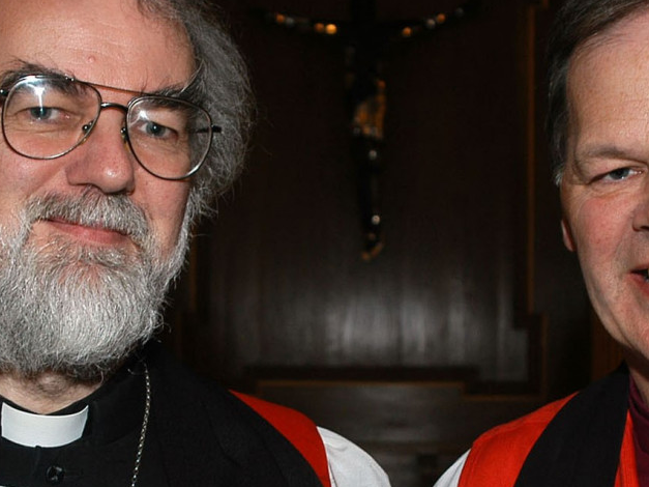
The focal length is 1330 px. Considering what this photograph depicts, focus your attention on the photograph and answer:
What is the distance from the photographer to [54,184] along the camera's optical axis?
2.07m

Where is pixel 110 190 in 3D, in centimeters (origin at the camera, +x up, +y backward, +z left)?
(8, -206, 33)

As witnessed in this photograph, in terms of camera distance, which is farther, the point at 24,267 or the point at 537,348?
the point at 537,348

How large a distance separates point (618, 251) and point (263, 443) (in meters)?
0.66

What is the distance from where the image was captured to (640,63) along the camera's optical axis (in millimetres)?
2206

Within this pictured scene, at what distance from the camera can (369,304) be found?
5.79m

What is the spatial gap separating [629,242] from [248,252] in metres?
3.76

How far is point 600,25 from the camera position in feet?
7.55

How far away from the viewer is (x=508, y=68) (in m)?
5.84

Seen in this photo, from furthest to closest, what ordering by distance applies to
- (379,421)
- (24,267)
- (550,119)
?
(379,421) > (550,119) > (24,267)

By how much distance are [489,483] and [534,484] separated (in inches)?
3.8

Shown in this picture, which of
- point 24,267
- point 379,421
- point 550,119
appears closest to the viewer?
point 24,267

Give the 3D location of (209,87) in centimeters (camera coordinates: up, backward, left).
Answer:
(28, -243, 21)

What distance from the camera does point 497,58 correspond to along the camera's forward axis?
5.86 metres

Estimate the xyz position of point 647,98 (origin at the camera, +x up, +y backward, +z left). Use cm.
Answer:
(23, -218, -52)

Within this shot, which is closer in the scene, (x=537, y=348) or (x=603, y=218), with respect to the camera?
(x=603, y=218)

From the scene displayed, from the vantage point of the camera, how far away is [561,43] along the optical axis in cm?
240

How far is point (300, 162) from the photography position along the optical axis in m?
5.85

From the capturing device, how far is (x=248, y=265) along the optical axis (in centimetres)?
582

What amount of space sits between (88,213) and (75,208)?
0.02 m

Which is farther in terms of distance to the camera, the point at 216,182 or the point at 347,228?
the point at 347,228

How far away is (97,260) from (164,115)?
0.90 feet

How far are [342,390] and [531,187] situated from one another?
1.19 m
